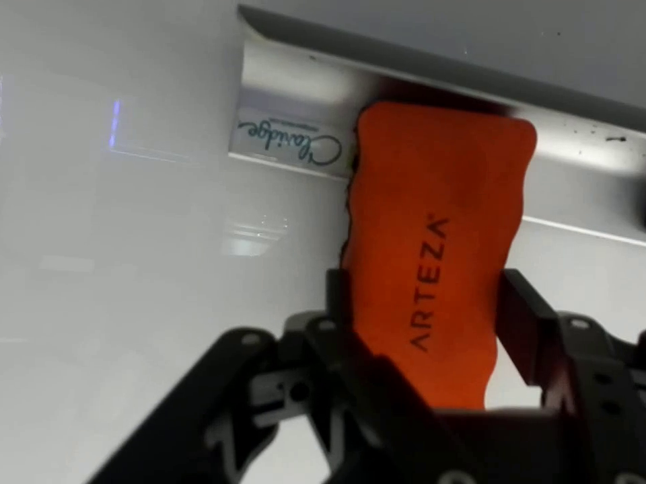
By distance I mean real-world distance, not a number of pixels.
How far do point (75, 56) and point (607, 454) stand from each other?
188 millimetres

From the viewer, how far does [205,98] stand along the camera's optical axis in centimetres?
17.8

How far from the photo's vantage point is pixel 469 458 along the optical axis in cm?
7.3

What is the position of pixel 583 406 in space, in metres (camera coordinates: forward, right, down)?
(0.087, 0.046, 0.029)

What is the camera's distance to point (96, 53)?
17.2 centimetres

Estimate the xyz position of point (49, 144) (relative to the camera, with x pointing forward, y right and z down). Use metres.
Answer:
(0.182, -0.100, -0.036)

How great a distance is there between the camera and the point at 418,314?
0.527 ft

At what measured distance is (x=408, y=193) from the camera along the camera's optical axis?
15.6 centimetres

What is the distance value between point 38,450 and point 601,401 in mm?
242

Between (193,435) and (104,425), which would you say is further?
(104,425)

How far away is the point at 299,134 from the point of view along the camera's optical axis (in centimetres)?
17.4

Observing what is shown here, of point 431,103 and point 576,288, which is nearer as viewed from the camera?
point 431,103

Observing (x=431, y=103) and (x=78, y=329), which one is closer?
(x=431, y=103)

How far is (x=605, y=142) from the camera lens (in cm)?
17.2

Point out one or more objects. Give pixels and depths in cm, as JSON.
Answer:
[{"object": "duster", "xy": [437, 243], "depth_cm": 15.8}, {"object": "tray", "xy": [293, 70], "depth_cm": 16.0}]

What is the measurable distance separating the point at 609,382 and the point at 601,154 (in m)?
0.112

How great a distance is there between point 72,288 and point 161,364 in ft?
0.164

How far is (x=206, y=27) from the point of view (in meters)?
0.172
